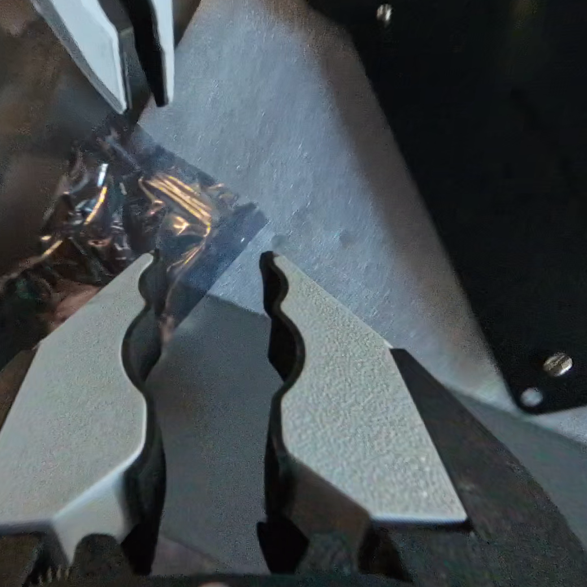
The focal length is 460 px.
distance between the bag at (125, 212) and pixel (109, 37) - 2.6 inches
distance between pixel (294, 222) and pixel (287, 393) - 4.0 inches
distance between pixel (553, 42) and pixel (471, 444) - 5.9 inches
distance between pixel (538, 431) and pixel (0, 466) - 5.4 inches
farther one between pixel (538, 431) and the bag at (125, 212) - the bag at (125, 212)
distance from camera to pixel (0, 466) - 2.5 inches
